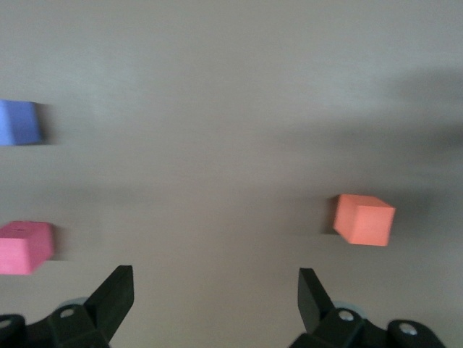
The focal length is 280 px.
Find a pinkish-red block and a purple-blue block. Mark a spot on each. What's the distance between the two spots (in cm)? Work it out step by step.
Pinkish-red block: pixel (26, 241), depth ≈ 40.5 cm
Purple-blue block: pixel (19, 130), depth ≈ 38.5 cm
Difference in the image plane ≈ 15.8 cm
Depth difference = 40.5 - 38.5 = 2.0 cm
Straight-line distance = sqrt(difference in the image plane^2 + depth difference^2) = sqrt(15.8^2 + 2.0^2) = 15.9 cm
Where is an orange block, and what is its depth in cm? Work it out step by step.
Position in the image: (364, 217)
Opposite edges: (360, 244), (368, 196)
Apparent span = sqrt((368 - 360)^2 + (244 - 196)^2) = 49 px
Actual span ≈ 7.9 cm
Distance = focal length * actual span / apparent span = 280 * 7.9 / 49 = 45.1 cm
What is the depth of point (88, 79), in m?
0.409
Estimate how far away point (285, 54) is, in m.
0.412
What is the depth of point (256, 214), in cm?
46.8
